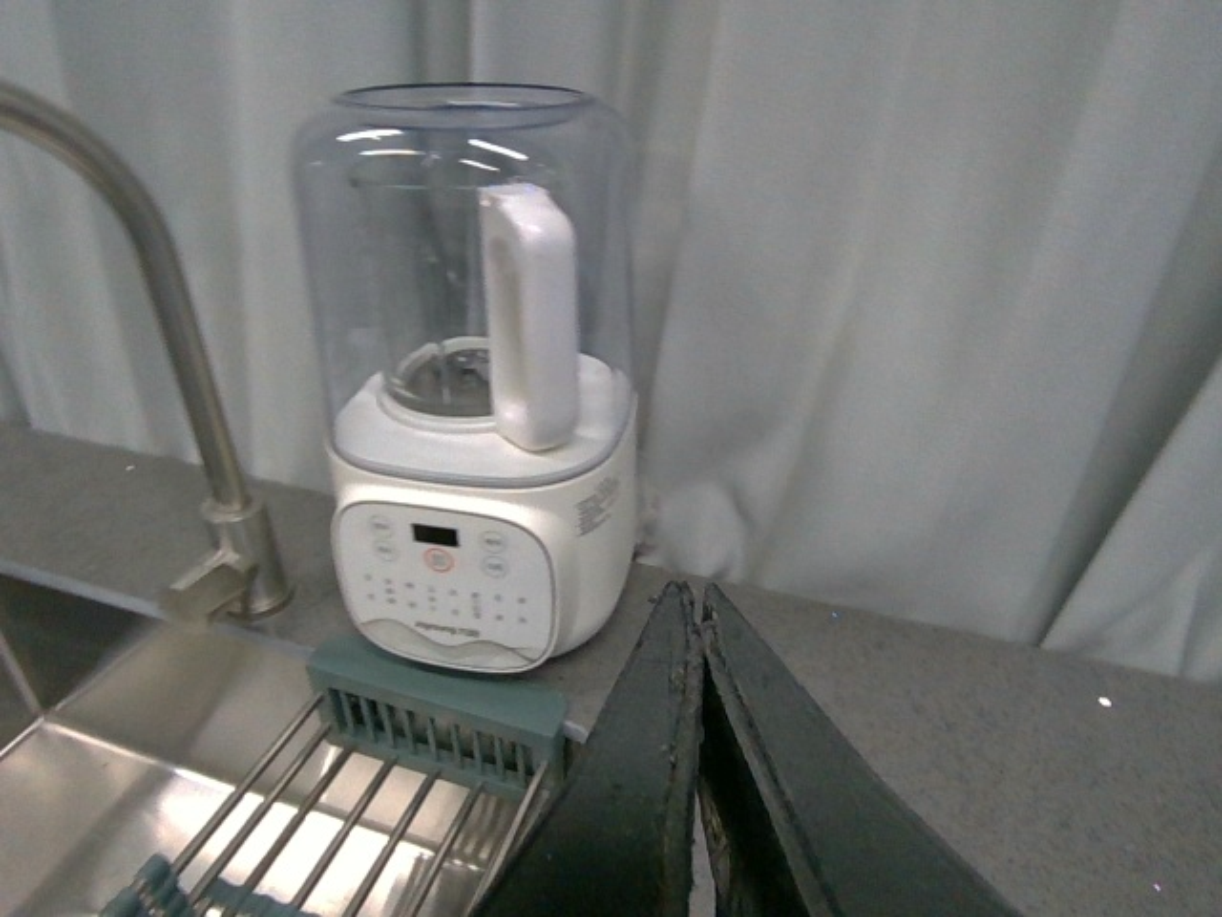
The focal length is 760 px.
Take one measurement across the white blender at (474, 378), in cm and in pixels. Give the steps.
Actual size ≈ 20.8 cm
Endpoints: (328, 383), (631, 373)
Size in pixels = √((631 - 328)² + (383 - 373)²) = 303 px
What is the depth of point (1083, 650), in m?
0.571
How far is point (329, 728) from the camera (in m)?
0.571
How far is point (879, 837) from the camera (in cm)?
6.1
